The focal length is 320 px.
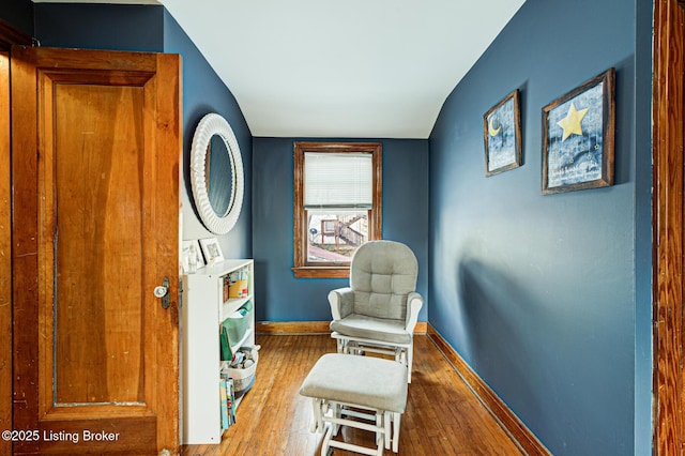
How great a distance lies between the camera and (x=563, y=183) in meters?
1.44

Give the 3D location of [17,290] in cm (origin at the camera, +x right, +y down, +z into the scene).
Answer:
(-162, 31, 157)

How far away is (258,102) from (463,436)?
3106 mm

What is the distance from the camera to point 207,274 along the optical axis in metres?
1.80

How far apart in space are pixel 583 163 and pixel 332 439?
1.90 meters

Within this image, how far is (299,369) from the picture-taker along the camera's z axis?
271 centimetres

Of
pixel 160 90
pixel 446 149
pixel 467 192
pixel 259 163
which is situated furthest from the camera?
pixel 259 163

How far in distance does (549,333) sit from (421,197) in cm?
232

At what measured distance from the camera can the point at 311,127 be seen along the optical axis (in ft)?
11.4

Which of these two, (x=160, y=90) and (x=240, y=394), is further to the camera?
(x=240, y=394)

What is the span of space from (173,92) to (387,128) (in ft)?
7.73

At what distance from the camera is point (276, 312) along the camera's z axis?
11.9 feet

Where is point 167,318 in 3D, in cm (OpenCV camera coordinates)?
(-91, 47, 163)

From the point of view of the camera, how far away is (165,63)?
1625 mm

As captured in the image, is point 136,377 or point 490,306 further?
point 490,306

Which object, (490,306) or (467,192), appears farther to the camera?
(467,192)

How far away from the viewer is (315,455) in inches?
67.1

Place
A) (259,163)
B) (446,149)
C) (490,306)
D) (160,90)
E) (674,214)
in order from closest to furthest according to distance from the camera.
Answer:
(674,214)
(160,90)
(490,306)
(446,149)
(259,163)

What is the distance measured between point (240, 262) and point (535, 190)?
206cm

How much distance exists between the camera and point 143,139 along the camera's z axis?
164cm

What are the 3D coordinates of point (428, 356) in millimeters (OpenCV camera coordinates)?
(816, 1222, 2984)

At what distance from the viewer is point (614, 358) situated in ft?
3.90

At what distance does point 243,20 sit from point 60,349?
208 cm
